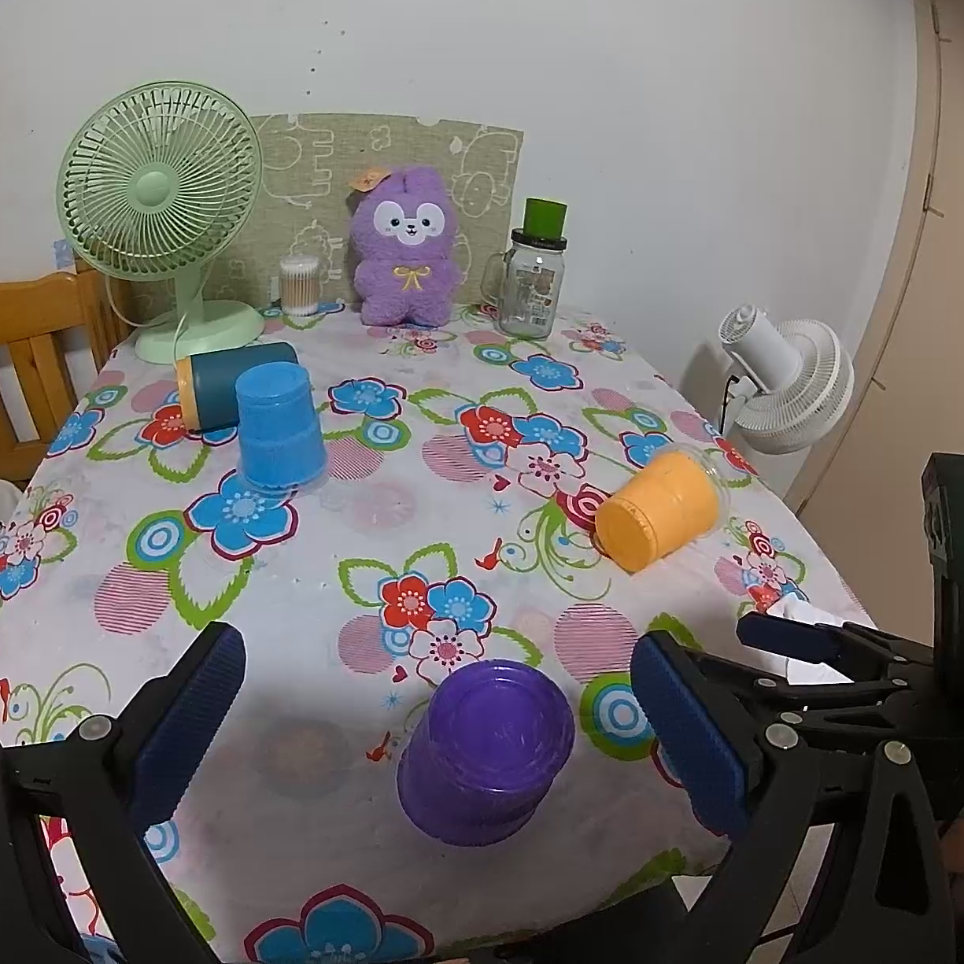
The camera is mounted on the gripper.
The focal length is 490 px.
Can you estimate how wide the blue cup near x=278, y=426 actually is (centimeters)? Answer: About 5.9 centimeters.
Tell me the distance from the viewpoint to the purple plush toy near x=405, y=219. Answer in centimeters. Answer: About 54.8 centimeters.
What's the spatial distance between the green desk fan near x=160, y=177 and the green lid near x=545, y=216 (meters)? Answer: About 0.440 meters.
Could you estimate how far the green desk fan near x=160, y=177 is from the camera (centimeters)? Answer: About 33.1 centimeters.
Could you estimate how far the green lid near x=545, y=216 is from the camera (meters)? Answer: About 0.519 meters.
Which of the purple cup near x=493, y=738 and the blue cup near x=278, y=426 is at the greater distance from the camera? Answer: The blue cup.
